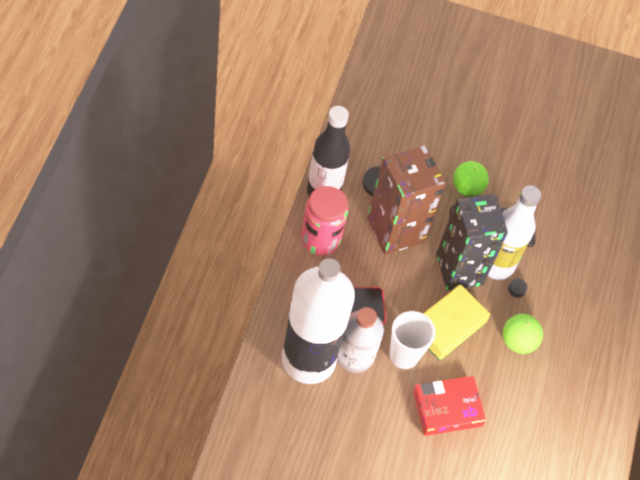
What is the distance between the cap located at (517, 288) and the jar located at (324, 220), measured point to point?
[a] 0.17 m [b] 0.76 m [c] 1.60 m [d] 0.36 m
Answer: [d]
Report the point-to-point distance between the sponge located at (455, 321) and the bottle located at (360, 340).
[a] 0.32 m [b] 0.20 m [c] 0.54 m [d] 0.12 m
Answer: [b]
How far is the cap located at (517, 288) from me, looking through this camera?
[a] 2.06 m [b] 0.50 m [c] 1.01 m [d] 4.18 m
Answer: [a]
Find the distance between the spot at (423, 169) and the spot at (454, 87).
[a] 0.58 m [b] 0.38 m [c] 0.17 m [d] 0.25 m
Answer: [b]
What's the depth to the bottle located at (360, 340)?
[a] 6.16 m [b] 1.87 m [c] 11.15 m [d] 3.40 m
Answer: [b]
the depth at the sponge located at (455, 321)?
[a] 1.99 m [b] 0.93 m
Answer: [a]
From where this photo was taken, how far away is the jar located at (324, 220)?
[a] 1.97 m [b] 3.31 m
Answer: [a]
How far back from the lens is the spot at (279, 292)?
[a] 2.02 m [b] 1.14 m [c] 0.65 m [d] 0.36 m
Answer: [a]
